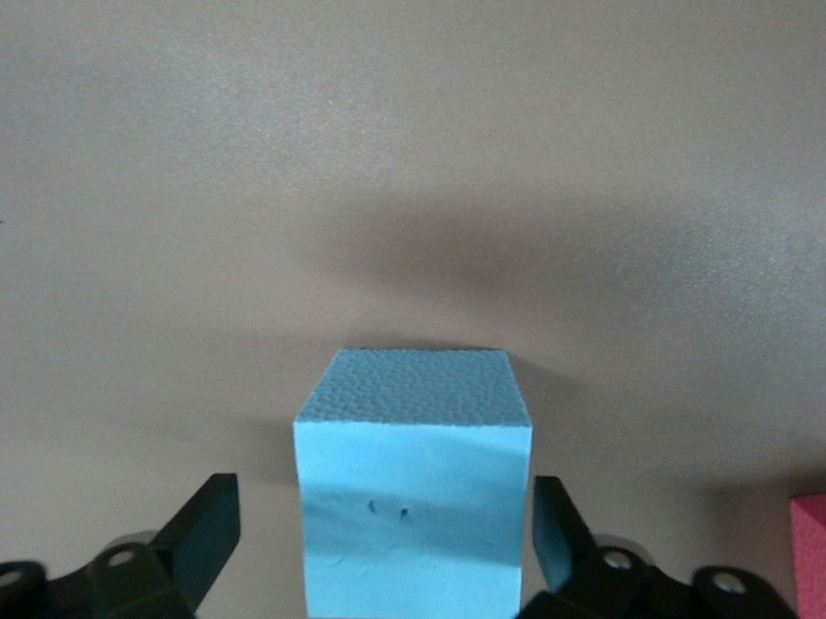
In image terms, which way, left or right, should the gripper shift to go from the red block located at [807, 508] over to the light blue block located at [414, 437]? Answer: left
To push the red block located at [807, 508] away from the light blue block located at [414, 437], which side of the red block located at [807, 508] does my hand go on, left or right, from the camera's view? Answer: left
